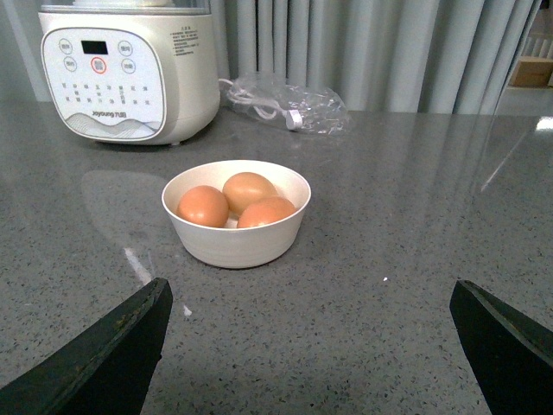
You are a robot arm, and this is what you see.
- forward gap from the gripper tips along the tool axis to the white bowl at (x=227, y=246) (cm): 12.2
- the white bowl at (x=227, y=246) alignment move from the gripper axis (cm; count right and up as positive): [-4.3, -7.3]
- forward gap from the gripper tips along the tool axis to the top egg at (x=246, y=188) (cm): 19.0
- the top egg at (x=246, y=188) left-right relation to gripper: left
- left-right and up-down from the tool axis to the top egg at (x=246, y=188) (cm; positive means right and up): [-3.5, -6.1]
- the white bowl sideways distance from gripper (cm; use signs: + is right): -4.3
